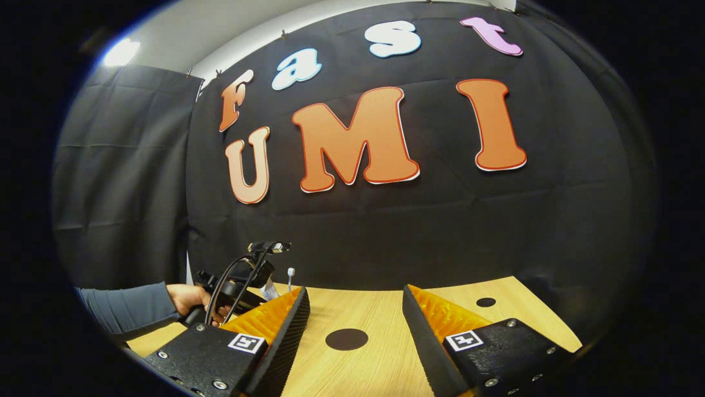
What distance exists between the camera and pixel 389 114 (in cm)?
52.3

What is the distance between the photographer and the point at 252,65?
771 millimetres

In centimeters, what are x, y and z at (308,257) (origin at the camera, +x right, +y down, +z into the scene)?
(-15.3, 23.1, 67.5)

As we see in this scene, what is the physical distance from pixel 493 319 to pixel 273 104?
3.366 feet

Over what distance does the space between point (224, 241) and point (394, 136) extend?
34.54 inches

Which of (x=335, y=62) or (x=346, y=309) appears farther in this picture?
(x=335, y=62)

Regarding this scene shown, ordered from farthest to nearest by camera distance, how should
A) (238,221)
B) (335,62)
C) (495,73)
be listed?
1. (238,221)
2. (335,62)
3. (495,73)

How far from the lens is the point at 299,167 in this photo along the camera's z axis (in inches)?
25.37

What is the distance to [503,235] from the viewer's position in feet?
1.438

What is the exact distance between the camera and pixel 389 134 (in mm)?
526

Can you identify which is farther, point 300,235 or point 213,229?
point 213,229

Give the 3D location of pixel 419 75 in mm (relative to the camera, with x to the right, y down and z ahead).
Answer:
(198, -411, 482)

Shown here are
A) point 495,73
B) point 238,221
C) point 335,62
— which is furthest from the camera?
point 238,221

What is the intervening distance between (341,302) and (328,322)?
0.381ft

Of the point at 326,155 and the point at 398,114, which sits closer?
the point at 398,114

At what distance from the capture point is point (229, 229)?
2.710 ft

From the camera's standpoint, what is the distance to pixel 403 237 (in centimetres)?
54.9

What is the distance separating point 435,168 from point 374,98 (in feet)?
0.958

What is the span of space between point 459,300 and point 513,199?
33.0cm

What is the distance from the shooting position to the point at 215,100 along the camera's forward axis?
0.861 metres

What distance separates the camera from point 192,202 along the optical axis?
81.8cm

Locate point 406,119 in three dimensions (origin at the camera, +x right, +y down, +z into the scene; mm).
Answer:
(146, -242, 506)

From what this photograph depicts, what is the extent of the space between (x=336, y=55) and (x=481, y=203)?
74.0 centimetres
